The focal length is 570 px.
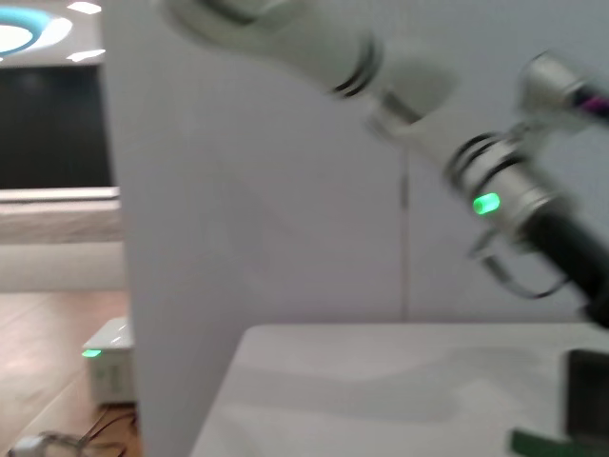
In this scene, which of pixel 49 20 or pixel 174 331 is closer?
pixel 174 331

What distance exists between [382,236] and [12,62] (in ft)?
15.20

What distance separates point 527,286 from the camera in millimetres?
764

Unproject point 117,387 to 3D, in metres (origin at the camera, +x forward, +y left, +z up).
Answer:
(1.797, 0.597, -0.484)

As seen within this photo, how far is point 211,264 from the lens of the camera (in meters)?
0.74

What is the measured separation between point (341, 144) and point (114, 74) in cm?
28.7

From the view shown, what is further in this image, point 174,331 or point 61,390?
point 61,390

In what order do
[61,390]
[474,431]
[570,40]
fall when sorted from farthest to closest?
[61,390]
[570,40]
[474,431]

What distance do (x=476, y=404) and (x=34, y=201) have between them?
4826 mm

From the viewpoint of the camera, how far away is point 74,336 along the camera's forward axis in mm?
2451

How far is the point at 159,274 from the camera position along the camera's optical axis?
0.75 metres

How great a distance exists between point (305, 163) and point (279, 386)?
0.925 feet

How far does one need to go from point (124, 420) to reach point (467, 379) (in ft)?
4.60

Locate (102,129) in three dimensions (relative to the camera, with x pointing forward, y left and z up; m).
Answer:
(4.600, 1.652, 0.814)

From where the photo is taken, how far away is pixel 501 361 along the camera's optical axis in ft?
2.16

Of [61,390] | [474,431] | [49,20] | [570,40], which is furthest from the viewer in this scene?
[49,20]

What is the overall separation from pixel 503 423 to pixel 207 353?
394 mm

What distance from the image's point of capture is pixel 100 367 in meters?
1.78

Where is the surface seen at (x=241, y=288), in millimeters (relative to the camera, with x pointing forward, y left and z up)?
(752, 91, -75)

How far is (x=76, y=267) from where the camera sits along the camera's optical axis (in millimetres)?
3449

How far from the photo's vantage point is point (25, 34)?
4182 millimetres

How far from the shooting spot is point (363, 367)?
63.1 cm
